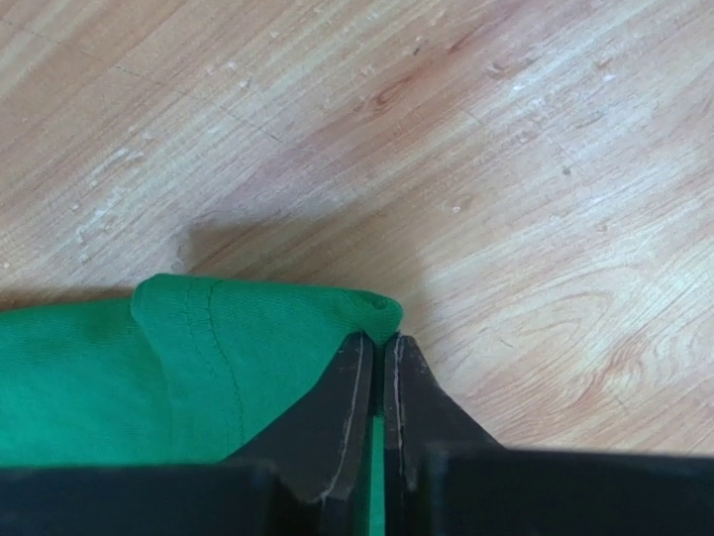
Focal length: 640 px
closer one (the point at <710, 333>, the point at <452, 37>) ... The point at <452, 37>
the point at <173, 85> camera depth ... 16.4 centimetres
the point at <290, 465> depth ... 7.7 centimetres
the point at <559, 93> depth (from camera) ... 15.5 centimetres
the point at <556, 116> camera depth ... 15.8 centimetres
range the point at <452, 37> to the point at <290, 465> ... 11.4 centimetres
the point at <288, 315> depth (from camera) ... 18.2 centimetres
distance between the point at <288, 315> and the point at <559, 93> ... 9.3 centimetres
